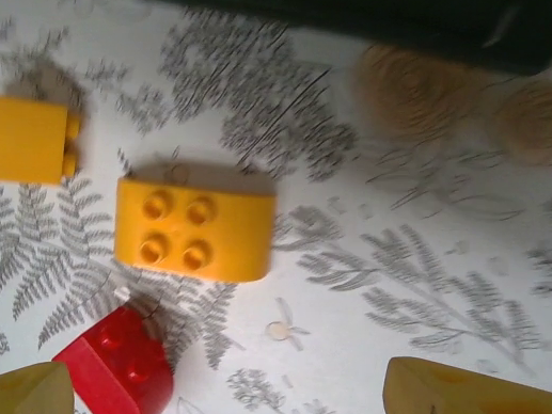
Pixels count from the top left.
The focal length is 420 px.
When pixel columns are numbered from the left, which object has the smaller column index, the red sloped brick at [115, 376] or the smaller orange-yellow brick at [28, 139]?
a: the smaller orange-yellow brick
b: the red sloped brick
a
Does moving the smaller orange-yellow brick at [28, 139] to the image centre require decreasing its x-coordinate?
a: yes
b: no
b
